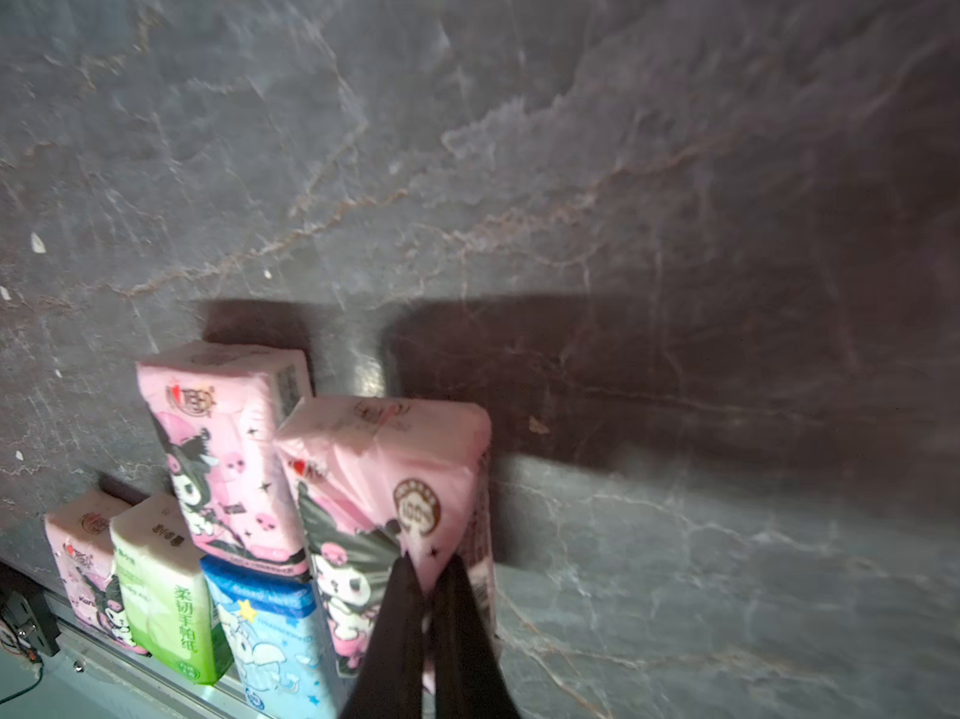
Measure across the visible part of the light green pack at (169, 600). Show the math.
True size ≈ 8.3 cm
Opposite edges: (143, 501), (191, 680)
Size in pixels = sqrt((191 - 143)^2 + (680 - 501)^2) = 185 px
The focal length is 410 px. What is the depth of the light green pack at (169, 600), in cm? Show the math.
Distance from the camera = focal length * true size / size in pixels = 410 * 8.3 / 185 = 18.4 cm
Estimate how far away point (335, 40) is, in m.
0.101
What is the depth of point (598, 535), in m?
0.117
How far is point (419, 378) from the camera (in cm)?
12.3
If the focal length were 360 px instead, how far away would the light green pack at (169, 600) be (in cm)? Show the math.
Distance from the camera = focal length * true size / size in pixels = 360 * 8.3 / 185 = 16.2 cm
